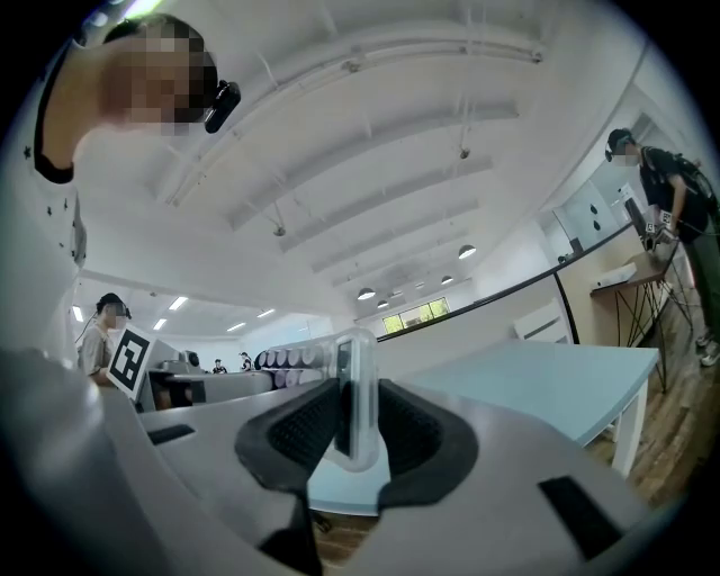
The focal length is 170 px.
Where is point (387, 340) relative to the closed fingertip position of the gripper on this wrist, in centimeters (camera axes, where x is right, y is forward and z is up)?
(17.4, 87.8, -22.6)

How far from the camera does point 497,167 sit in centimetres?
275.4

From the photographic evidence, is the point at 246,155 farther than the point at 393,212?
No

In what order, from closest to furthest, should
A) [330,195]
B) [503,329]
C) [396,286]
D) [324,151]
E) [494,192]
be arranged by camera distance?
[503,329] → [324,151] → [330,195] → [494,192] → [396,286]

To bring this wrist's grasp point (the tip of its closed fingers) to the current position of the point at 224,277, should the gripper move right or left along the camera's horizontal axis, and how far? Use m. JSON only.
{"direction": "left", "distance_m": 2.196}

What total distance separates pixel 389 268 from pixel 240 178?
207.86 inches

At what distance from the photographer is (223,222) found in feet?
7.82

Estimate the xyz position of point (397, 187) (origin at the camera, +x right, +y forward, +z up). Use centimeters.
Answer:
(80.0, 318.6, 222.6)

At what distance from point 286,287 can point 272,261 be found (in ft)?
2.21

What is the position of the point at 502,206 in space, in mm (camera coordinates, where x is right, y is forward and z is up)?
(3562, 3236, 2173)

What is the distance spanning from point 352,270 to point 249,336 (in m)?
4.87

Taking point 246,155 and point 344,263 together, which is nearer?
point 246,155

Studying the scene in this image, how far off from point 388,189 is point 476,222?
3468mm

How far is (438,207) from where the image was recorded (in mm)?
4054

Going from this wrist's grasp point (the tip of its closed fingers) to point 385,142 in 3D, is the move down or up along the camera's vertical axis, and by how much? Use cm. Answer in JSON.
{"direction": "up", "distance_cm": 222.9}

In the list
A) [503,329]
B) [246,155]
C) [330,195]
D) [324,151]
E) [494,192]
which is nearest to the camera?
[503,329]

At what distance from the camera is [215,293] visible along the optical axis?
2.15 m

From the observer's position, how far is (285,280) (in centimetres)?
383.6

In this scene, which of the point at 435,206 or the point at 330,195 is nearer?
the point at 330,195

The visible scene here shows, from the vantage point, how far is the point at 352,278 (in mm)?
5824

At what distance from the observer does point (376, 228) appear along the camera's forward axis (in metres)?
4.36

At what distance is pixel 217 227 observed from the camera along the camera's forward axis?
2.29 meters

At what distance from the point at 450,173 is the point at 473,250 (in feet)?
6.38

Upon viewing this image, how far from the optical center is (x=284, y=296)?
144.05 inches

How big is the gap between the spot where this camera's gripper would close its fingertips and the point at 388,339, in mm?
928

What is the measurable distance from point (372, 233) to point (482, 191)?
330.7 cm

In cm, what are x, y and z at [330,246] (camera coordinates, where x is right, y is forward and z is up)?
(-79.2, 447.4, 125.7)
